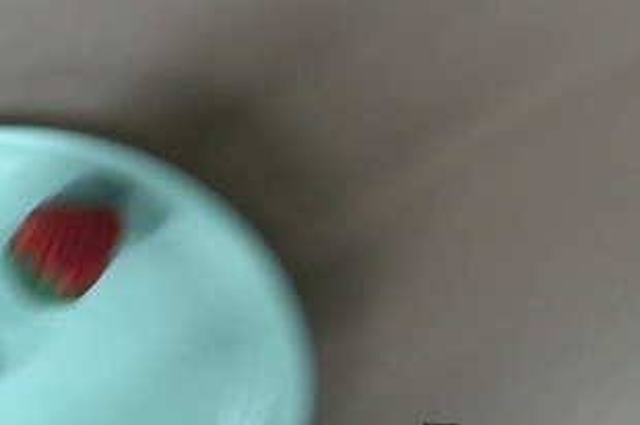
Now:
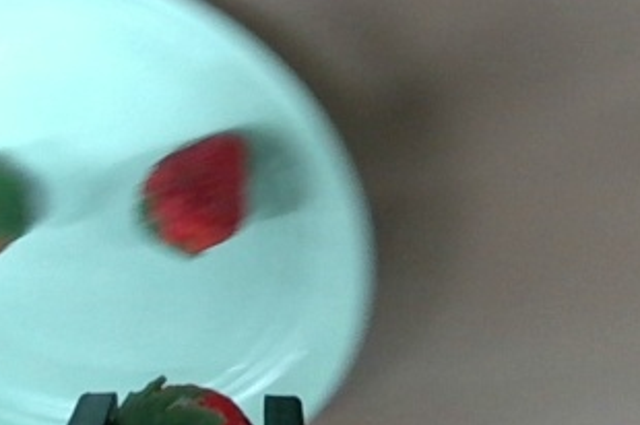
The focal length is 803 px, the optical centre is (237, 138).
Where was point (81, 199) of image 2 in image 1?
[27, 339]
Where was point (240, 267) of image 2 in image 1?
[188, 345]
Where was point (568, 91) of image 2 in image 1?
[398, 92]
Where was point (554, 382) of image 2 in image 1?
[495, 340]
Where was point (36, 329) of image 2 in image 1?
out of view
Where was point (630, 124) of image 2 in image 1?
[458, 100]
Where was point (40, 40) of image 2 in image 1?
out of view
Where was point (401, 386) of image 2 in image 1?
[370, 397]
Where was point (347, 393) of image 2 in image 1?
[327, 422]
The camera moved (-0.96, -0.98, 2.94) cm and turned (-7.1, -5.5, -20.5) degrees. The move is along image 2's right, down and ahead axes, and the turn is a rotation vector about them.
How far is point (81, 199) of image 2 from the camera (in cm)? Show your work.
In image 1: (27, 339)
Lens distortion: small
Without the rotation = (27, 339) rotated by (7.1, 5.5, 20.5) degrees = (72, 166)
Parallax in y = 166 − 199 = -33 px
Pixels from centre = 166 − 138 = 28 px
Depth = (focal length × move down − pixels from centre × move ahead) / parallax = (803 × (-0.98) − 28 × 2.94) / (-33) = (-786.94 − 82.32) / (-33) = -869.26 / (-33) = 26.3 cm
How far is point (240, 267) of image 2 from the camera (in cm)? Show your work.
In image 1: (188, 345)
Lens distortion: small
Without the rotation = (188, 345) rotated by (7.1, 5.5, 20.5) degrees = (214, 227)
Parallax in y = 227 − 267 = -40 px
Pixels from centre = 227 − 138 = 89 px
Depth = (focal length × move down − pixels from centre × move ahead) / parallax = (803 × (-0.98) − 89 × 2.94) / (-40) = (-786.94 − 261.66) / (-40) = -1048.6 / (-40) = 26.2 cm
